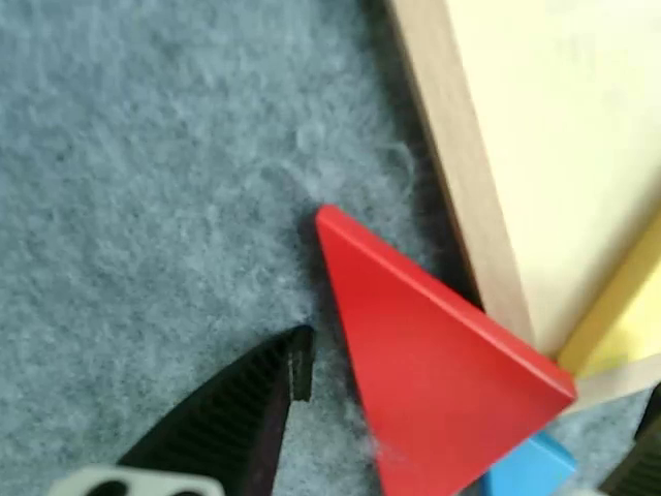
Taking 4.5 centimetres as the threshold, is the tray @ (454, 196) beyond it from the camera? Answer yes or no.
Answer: yes
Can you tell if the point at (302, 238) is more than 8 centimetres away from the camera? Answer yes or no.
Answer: yes
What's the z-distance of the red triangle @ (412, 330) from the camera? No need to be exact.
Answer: 10 centimetres
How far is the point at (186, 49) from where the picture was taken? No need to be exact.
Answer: 9 centimetres
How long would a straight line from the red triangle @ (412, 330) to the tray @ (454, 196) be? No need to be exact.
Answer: 3 centimetres
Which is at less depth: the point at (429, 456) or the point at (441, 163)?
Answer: the point at (441, 163)
